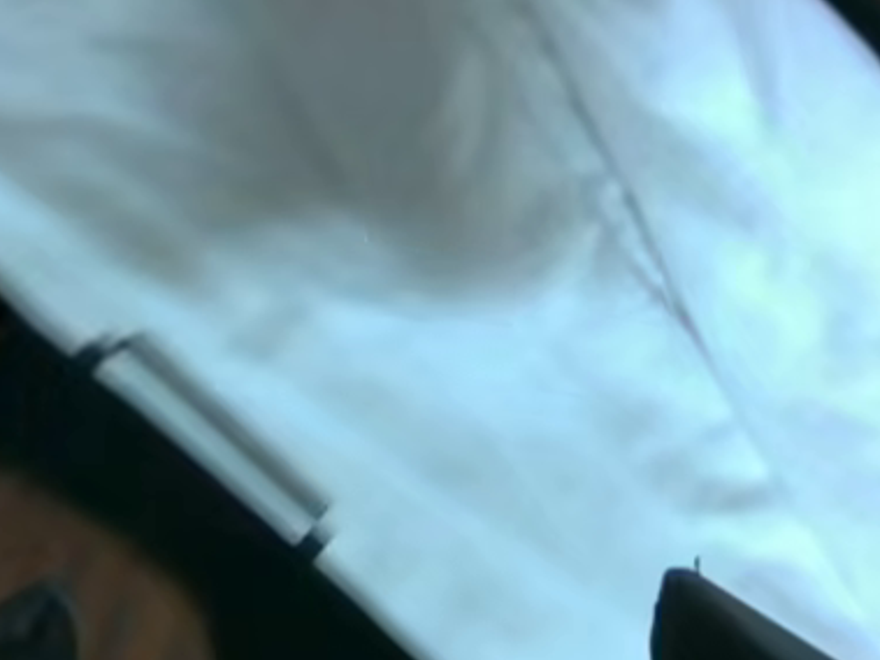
When adding a border on one side to centre the black garment at (154, 528), which side is left without a border, right or left?
right
If this photo were printed on thin paper and viewed from the front, which side would the black garment at (154, 528) be on, left or right?
left
